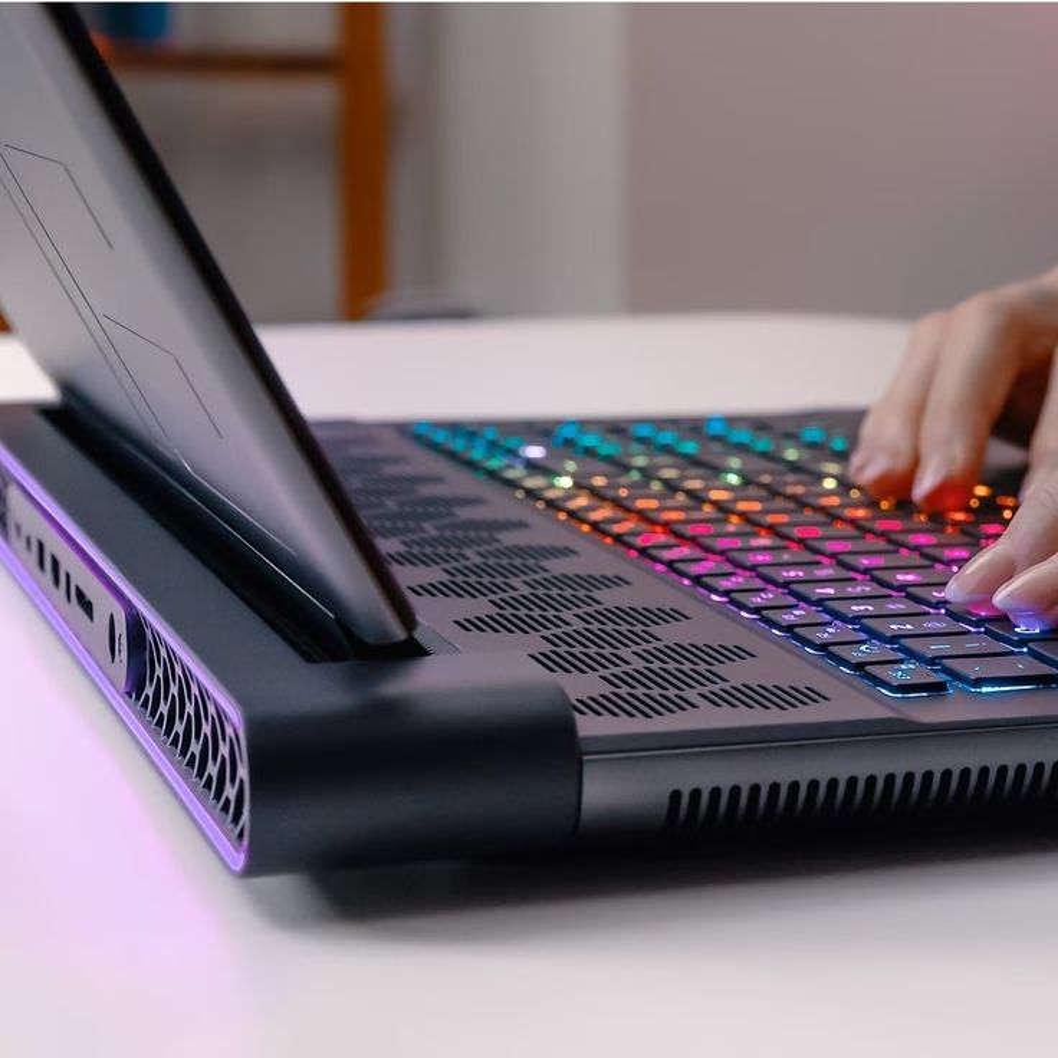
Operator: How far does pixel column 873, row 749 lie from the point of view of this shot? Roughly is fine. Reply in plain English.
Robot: Looking through the camera, pixel column 873, row 749 is about 44 cm away.
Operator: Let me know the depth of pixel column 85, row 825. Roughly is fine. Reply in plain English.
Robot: From where the picture was taken, pixel column 85, row 825 is about 46 cm away.
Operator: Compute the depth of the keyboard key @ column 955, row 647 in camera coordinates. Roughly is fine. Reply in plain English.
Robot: The estimated depth of the keyboard key @ column 955, row 647 from the camera is 48 cm.
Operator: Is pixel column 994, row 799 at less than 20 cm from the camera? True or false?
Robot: false
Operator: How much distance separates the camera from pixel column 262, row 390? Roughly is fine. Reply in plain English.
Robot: The picture puts pixel column 262, row 390 at a depth of 42 cm.
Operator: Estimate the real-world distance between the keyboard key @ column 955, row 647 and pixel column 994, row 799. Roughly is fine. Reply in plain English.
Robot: Straight-line distance, the keyboard key @ column 955, row 647 to pixel column 994, row 799: 4 cm.
